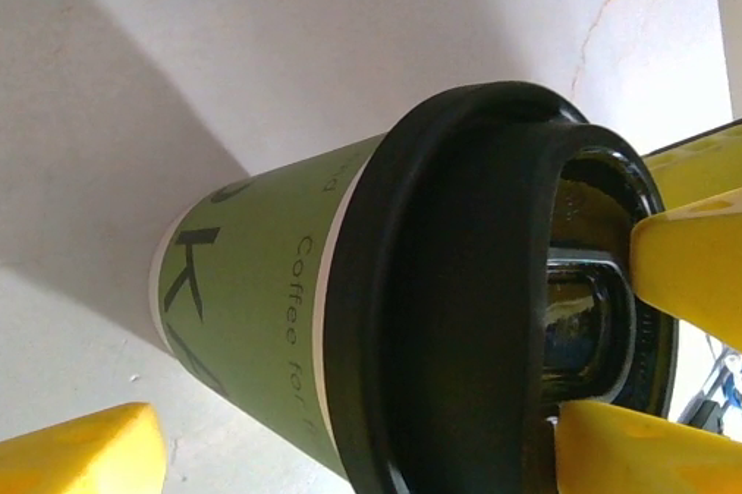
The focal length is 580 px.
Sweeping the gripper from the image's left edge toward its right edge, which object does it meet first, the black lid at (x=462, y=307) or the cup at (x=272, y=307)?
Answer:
The cup.
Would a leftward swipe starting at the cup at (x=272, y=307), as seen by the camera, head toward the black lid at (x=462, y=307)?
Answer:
No.
